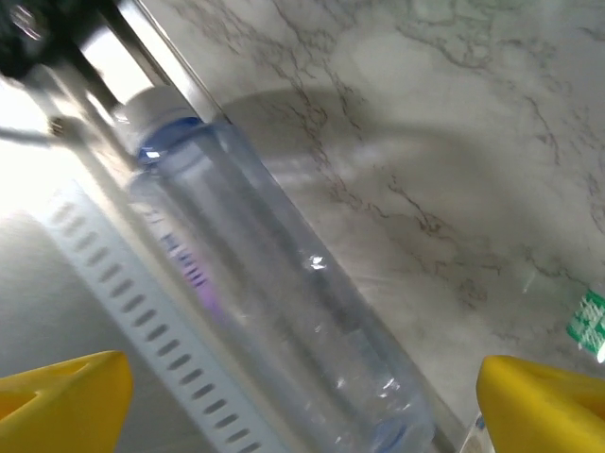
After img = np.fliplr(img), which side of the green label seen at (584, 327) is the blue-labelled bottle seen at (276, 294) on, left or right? right
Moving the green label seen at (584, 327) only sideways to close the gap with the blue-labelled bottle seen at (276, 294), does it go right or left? left
